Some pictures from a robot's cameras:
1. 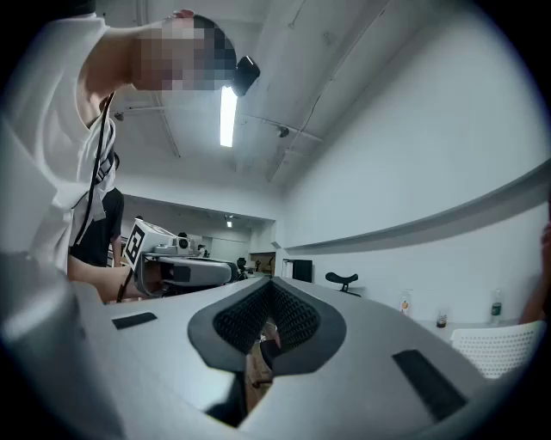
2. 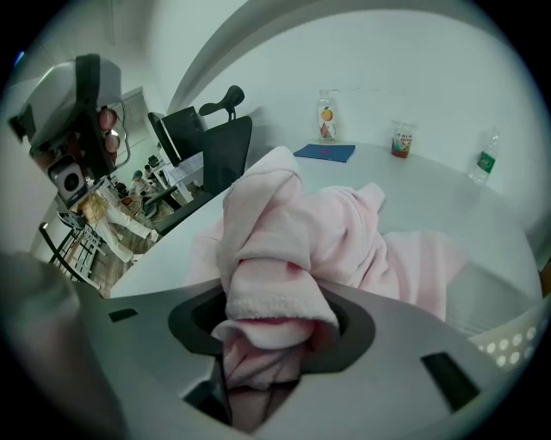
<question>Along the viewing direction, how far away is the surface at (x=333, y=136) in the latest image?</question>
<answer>Around 1.6 feet.</answer>
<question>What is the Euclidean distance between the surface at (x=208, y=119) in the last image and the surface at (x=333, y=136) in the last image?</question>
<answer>Approximately 4.1 feet.</answer>
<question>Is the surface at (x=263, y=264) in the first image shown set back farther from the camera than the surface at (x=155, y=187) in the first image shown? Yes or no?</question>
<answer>Yes</answer>
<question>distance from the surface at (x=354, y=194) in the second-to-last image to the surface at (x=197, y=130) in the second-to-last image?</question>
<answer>9.3 feet or so.</answer>
